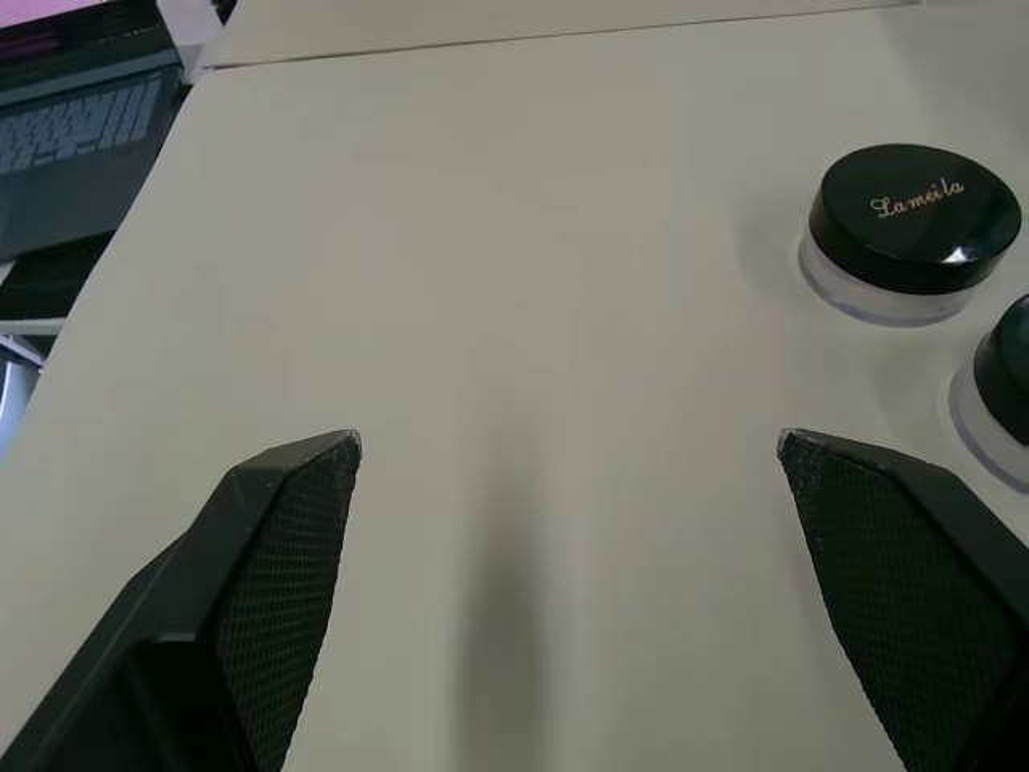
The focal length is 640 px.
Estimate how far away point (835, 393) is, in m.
0.172
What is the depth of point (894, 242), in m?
0.167
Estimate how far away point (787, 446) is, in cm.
9.8
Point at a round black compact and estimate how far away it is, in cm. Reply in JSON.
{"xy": [912, 224], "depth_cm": 16.9}
